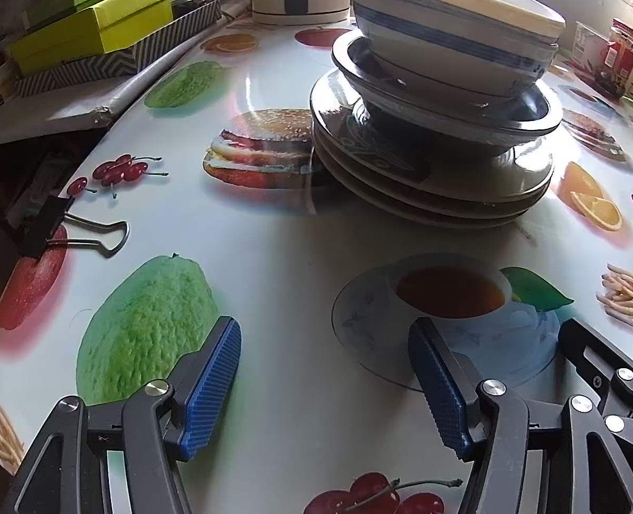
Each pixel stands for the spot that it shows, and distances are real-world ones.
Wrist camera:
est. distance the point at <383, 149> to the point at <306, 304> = 7.8 cm
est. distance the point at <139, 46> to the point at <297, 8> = 20.5 cm
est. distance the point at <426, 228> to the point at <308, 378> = 9.2 cm
